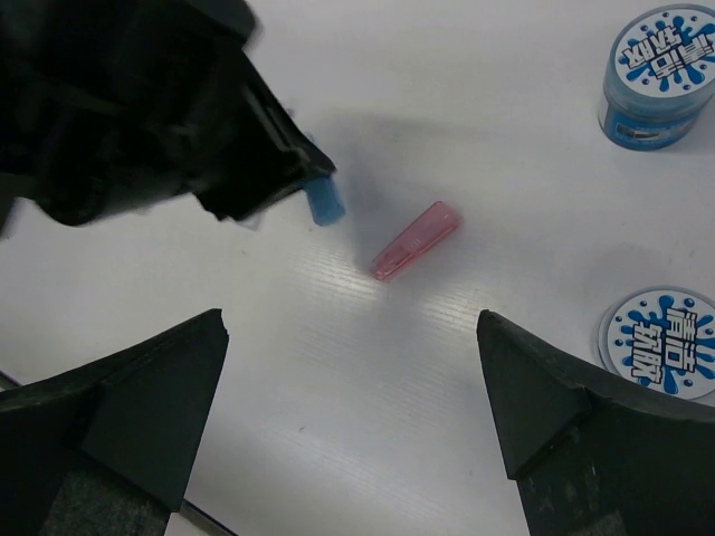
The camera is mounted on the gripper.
Say whether the spot at <545, 130> sits closer to the lens than the spot at <158, 422> does. no
Say which is nearer to the lens: the spot at <580, 442> or the spot at <141, 233>. the spot at <580, 442>
From where the camera stands, is the spot at <648, 99> or the spot at <311, 187> closer? the spot at <648, 99>
How far is the spot at <141, 233> located from the spot at <580, 442>? approximately 52.1 centimetres
How far are the spot at <311, 187> and the spot at <158, 422> from each other? approximately 24.8 centimetres
Please tell me the depth of the spot at <550, 376> as seen from the camera. approximately 8.9 centimetres
I'm wondering how far the spot at <550, 376> is from the spot at <648, 99>. approximately 24.9 centimetres
